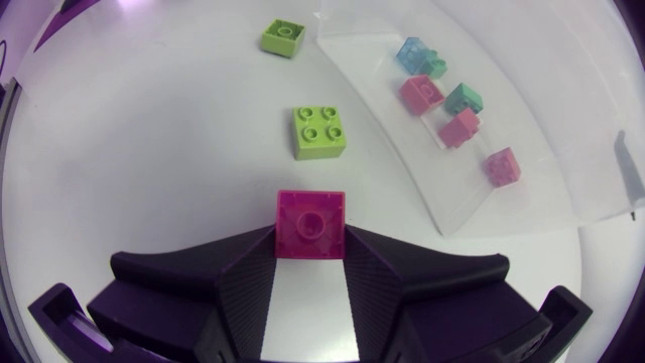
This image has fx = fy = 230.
Q1. How far off is the lime brick located at (319, 131) from whoever took this picture?
A1. 0.146 m

Q2. does the red brick located at (309, 224) sit closer to the lens than pixel (264, 112) does
(yes/no)
A2. yes

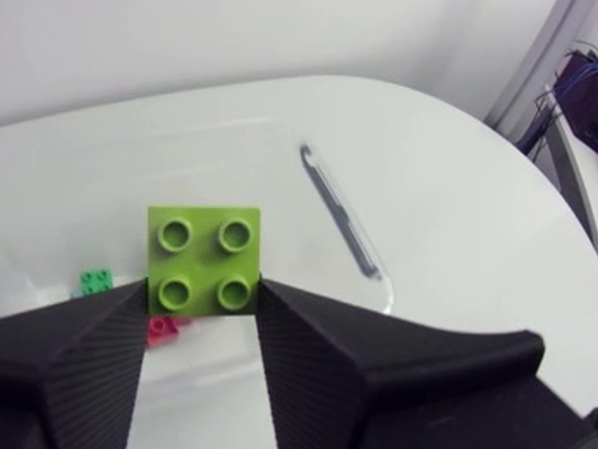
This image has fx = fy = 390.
Q3. How far off is the green brick located at (95, 279) from whoever took this picture?
A3. 0.335 m

Q4. does the open container located at (335, 215) sit closer to the lens than pixel (440, 179) does
(yes/no)
A4. yes

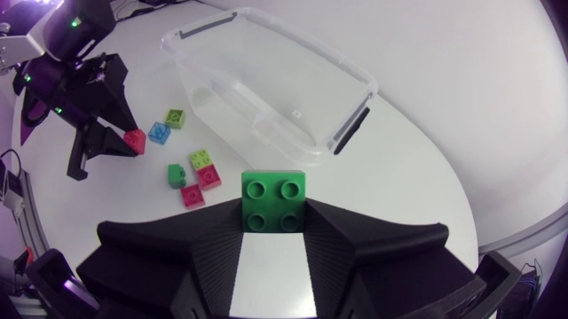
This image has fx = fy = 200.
Q5. How far off is pixel (191, 183) from whoever took this picture?
A5. 0.311 m

Q6. does pixel (262, 92) sit closer to the lens than the green brick located at (274, 203) does
(yes/no)
A6. no

